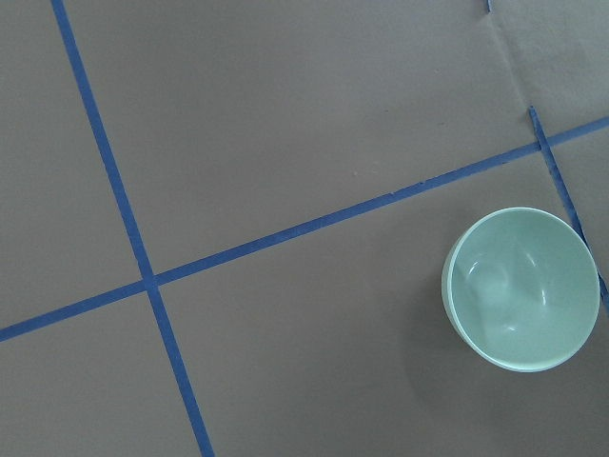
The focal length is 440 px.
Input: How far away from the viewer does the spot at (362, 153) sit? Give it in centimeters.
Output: 42.3 centimeters.
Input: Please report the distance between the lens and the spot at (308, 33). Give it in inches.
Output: 16.9 inches.
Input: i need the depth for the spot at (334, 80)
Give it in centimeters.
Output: 42.7 centimeters.
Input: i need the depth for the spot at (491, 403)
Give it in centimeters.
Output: 41.1 centimeters.
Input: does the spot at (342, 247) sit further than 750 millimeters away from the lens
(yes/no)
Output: No.
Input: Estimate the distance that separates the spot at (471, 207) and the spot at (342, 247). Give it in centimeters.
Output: 13.4 centimeters.
